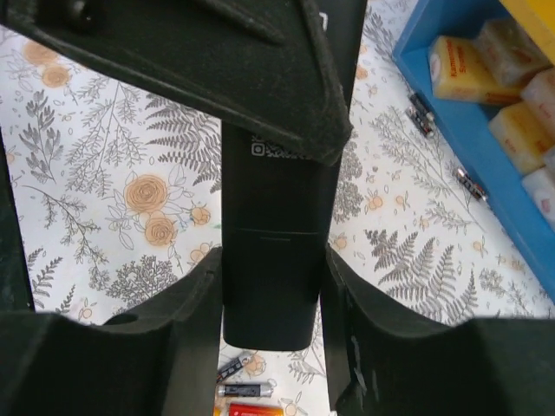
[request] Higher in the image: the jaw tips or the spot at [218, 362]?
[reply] the jaw tips
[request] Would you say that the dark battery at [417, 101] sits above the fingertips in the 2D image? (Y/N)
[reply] Y
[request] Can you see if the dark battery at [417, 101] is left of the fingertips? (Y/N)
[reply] N
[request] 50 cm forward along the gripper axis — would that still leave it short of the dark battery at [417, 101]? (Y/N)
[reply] N
